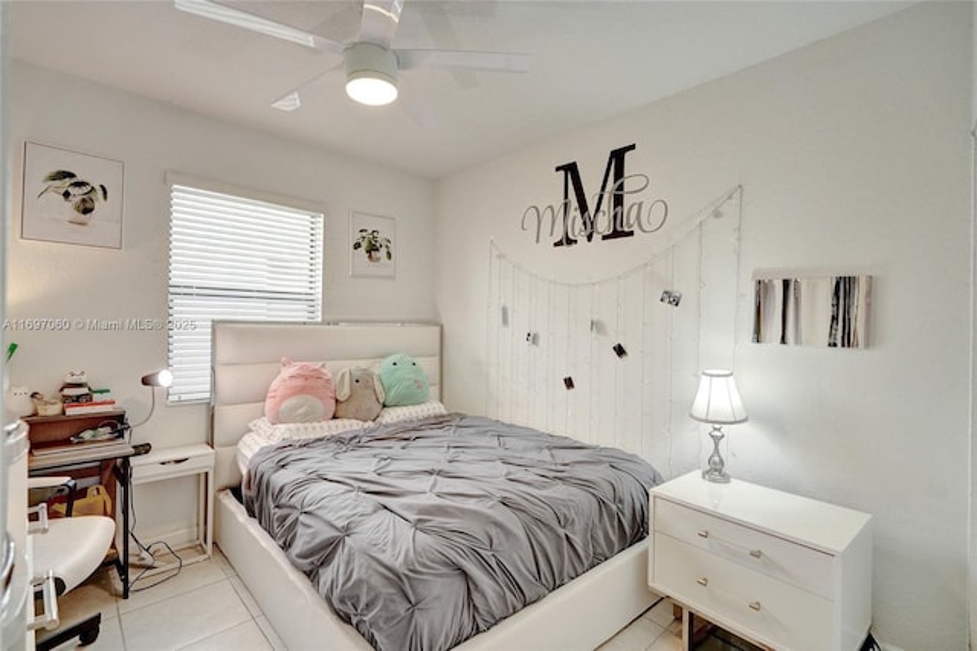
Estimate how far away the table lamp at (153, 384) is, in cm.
251.9
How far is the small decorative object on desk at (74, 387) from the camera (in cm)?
235.4
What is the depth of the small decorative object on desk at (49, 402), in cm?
226.2
